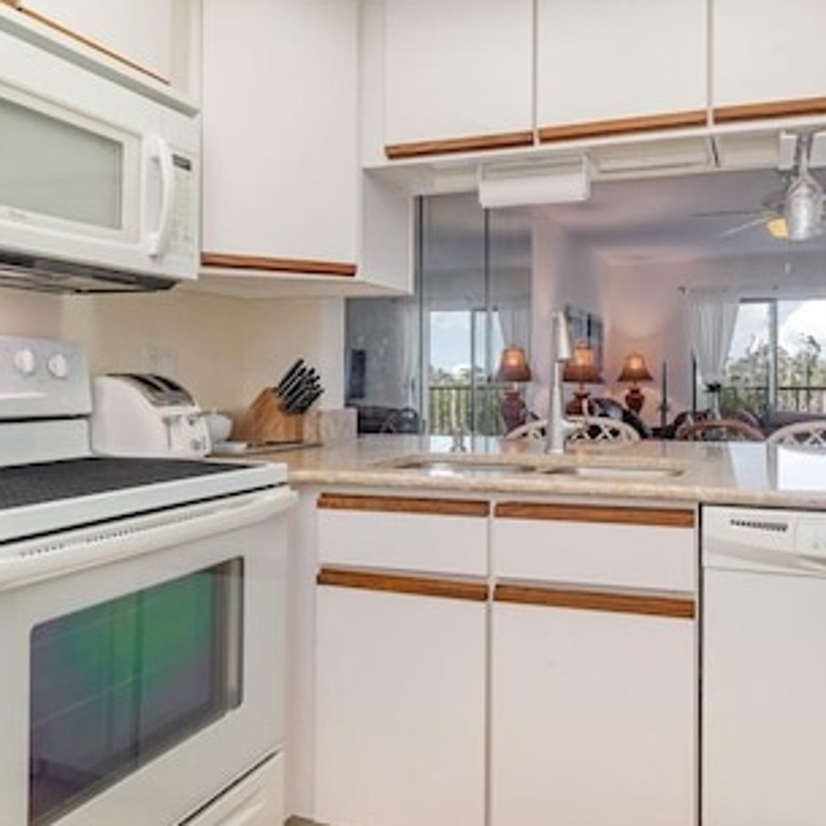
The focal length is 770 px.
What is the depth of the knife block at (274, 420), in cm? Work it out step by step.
Endpoints: (238, 417), (305, 417)
Actual size ≈ 20.2 cm
Size in the image = 305 − 238 = 67 px
Distance from the camera = focal length × actual size ÷ size in the image = 770 × 20.2 ÷ 67 = 232.1 cm
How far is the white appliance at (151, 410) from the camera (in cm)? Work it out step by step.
Endpoints: (90, 418), (207, 418)
Actual size ≈ 27.6 cm
Size in the image = 207 − 90 = 117 px
Distance from the camera = focal length × actual size ÷ size in the image = 770 × 27.6 ÷ 117 = 181.6 cm
